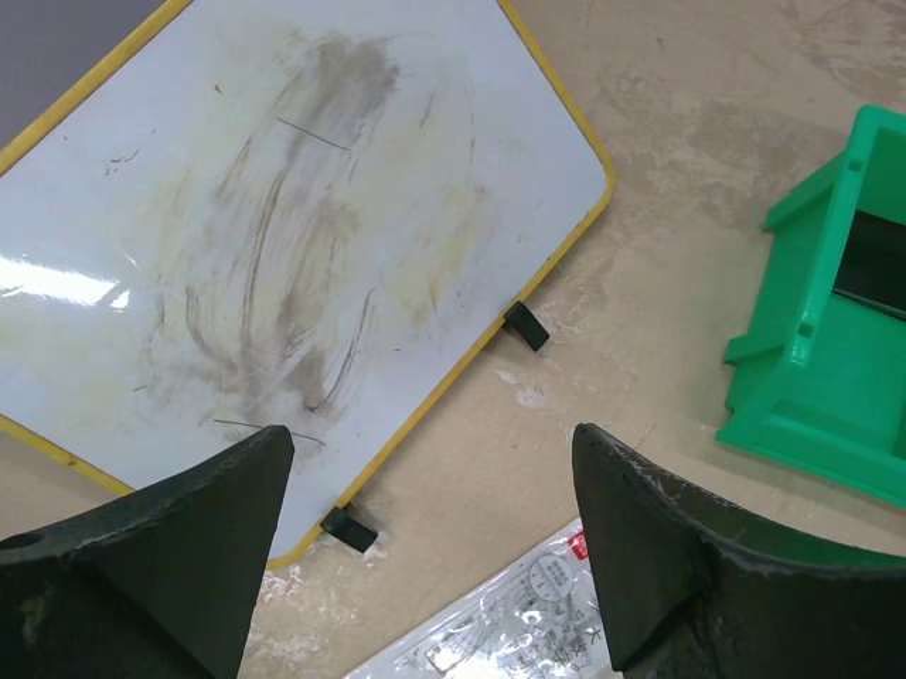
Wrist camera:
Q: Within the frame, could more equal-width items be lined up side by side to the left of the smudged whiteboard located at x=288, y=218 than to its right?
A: No
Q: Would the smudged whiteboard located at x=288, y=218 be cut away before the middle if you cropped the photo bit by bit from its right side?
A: No
